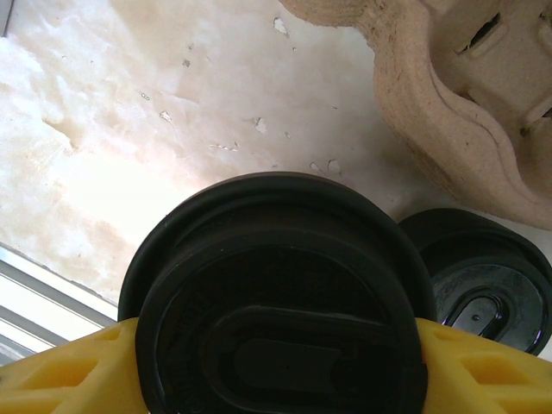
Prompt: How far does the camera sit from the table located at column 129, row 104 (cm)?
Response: 19.4 cm.

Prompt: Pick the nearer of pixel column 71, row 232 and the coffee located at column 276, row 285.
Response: The coffee located at column 276, row 285.

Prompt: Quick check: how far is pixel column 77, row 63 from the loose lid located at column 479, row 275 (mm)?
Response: 238 mm.

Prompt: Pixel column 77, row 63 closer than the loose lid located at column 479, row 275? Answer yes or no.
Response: No.

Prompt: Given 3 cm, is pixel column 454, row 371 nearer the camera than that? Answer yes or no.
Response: No.

